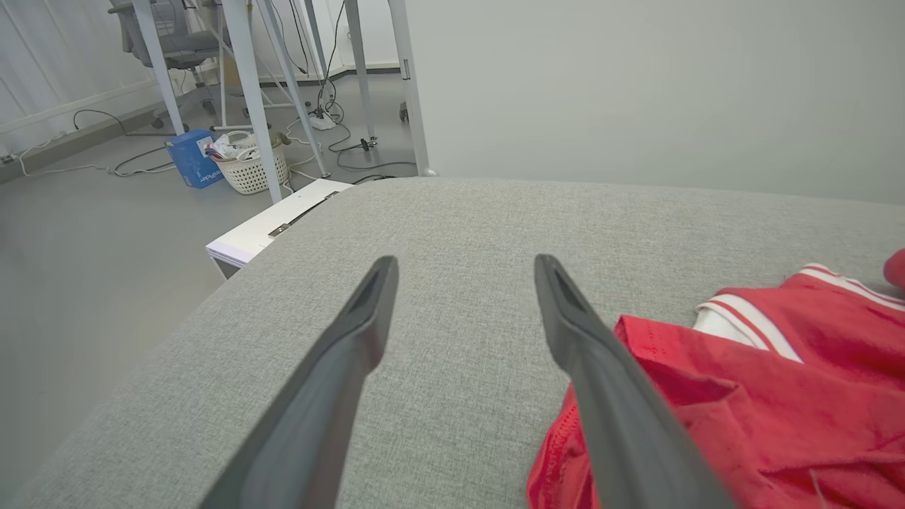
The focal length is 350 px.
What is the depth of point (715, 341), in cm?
17.0
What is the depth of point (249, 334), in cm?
24.9
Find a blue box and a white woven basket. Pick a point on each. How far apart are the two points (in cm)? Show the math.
Blue box: pixel (199, 170), depth ~ 131.2 cm
White woven basket: pixel (243, 172), depth ~ 120.7 cm
Difference across the image ~ 24.1 cm
Depth difference = 131.2 - 120.7 = 10.5 cm
Straight-line distance = sqrt(difference across the image**2 + depth difference**2) = sqrt(24.1**2 + 10.5**2) = 26.3 cm
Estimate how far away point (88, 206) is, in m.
1.362
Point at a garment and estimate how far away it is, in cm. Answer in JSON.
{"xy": [783, 391], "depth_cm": 14.1}
